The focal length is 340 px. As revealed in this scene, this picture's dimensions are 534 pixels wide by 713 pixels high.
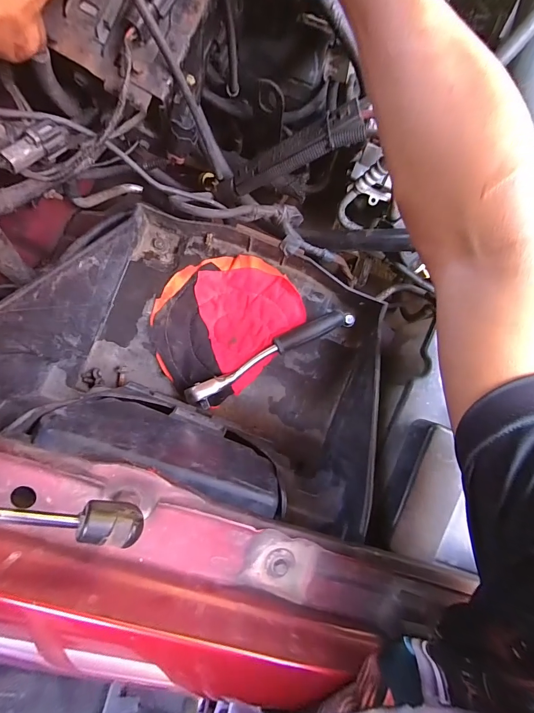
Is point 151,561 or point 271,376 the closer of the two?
point 151,561

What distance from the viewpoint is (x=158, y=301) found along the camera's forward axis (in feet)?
1.343

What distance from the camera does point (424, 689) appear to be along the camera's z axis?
0.497ft

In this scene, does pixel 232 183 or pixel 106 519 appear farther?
pixel 232 183

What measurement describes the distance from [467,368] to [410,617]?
0.172m

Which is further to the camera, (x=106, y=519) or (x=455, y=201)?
(x=455, y=201)

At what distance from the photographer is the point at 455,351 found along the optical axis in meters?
0.208

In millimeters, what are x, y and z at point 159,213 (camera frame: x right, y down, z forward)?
(-124, -164, 394)

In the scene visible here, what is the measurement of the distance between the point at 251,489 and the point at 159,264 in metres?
0.296

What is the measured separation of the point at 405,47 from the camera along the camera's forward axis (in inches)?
8.34

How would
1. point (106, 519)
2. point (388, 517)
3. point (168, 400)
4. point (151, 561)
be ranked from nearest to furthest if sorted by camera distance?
point (106, 519)
point (151, 561)
point (388, 517)
point (168, 400)

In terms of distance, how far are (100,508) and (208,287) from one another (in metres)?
0.288

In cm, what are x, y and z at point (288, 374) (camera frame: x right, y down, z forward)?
(2.7, 2.2, 41.5)

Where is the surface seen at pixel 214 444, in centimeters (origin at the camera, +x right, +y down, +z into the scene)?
(-4.7, 7.9, 30.8)

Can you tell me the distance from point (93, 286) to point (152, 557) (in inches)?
10.73

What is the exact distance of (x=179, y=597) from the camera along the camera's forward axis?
18.2 cm

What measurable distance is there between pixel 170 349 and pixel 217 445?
14.8 cm

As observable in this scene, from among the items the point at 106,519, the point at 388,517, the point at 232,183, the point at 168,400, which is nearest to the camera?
the point at 106,519

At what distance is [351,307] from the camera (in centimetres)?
43.2

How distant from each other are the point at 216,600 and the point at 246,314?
28.1 centimetres

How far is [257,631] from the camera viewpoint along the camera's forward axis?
0.185 m

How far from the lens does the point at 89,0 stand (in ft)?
0.878

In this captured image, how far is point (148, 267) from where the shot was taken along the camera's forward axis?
411 millimetres
